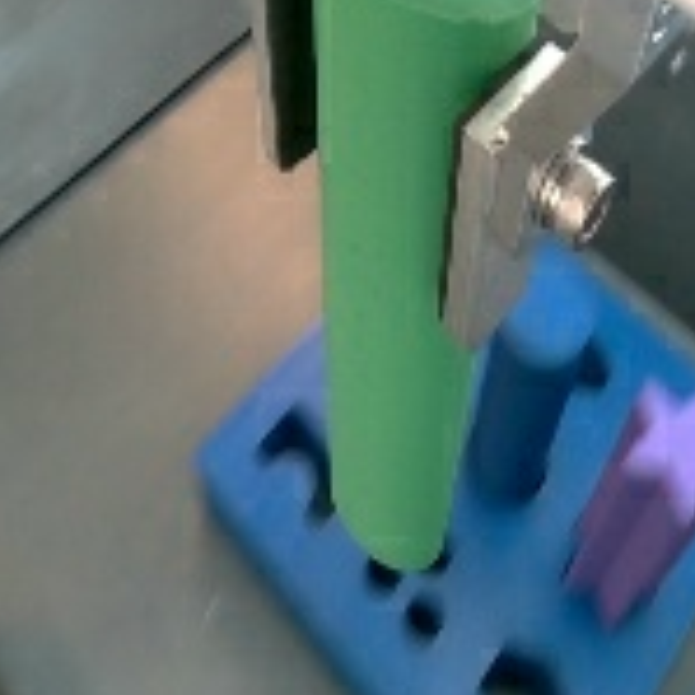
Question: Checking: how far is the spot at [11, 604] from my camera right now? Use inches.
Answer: 16.1 inches

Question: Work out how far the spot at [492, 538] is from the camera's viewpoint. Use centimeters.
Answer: 37.0 centimeters

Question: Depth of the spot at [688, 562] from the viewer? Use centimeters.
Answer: 36.3 centimeters

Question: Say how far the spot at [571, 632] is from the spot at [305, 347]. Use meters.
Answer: 0.182 meters

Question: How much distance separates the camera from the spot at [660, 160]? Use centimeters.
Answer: 46.0 centimeters

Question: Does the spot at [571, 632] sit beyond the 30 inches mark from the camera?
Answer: no

